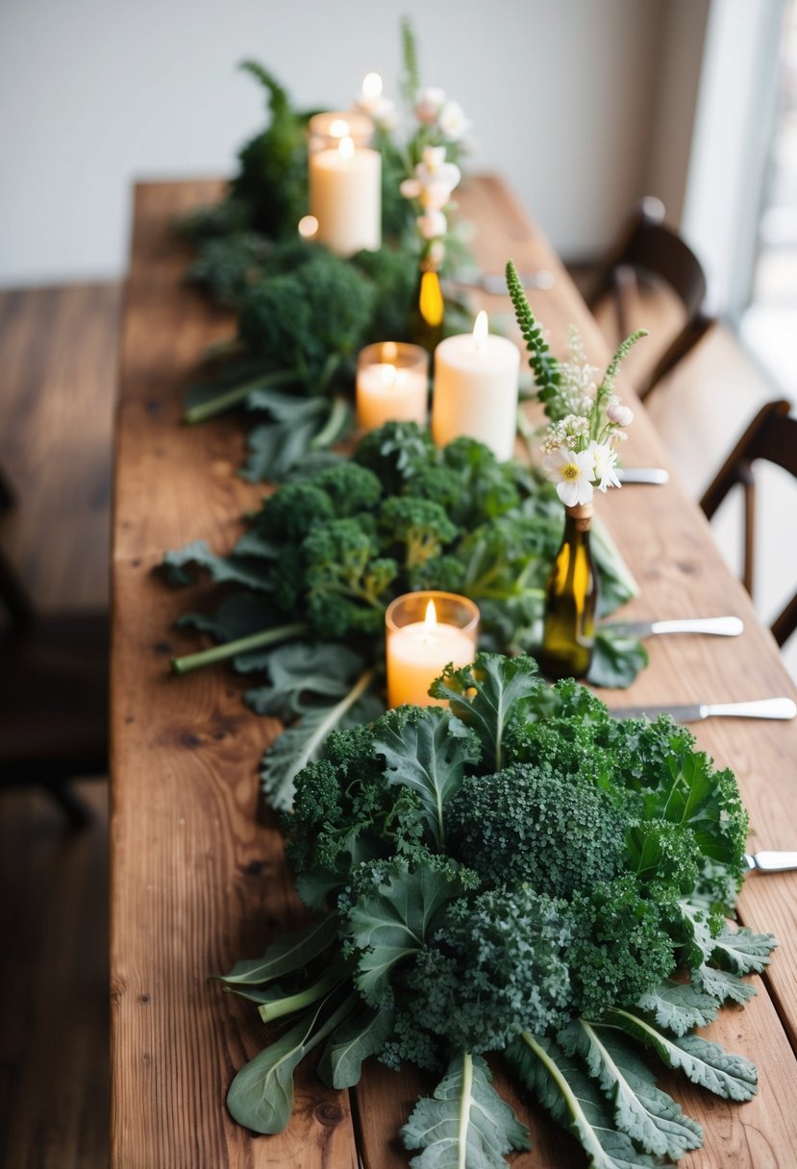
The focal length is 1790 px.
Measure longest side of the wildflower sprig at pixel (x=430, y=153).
0.3 m.
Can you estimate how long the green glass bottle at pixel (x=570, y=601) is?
0.2 m.
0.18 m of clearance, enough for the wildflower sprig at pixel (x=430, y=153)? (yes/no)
Yes.
